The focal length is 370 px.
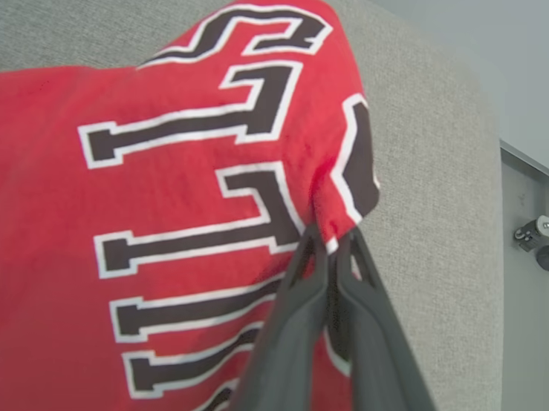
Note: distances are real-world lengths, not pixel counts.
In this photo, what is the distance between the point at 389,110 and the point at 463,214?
0.100 meters

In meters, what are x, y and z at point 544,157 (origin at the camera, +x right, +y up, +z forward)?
(0.585, 0.107, 0.706)

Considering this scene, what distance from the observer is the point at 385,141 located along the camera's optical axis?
255 mm

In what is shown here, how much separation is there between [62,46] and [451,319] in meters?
0.277

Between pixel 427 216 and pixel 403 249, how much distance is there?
3.6 cm

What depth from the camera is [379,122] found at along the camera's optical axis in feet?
0.842

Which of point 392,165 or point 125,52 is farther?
point 392,165

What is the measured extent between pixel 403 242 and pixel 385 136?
79 mm

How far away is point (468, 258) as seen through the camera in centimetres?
25.5

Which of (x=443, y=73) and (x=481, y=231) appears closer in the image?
(x=481, y=231)

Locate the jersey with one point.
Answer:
(85, 209)

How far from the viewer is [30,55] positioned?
0.624 feet

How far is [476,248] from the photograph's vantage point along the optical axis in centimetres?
26.2

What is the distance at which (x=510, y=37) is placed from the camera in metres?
0.509

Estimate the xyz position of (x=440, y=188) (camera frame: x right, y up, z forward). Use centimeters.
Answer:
(12.7, 1.4, 26.5)

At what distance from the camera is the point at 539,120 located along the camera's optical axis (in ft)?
2.053

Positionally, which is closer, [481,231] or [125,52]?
[125,52]

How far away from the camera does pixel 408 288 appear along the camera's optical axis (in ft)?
0.744
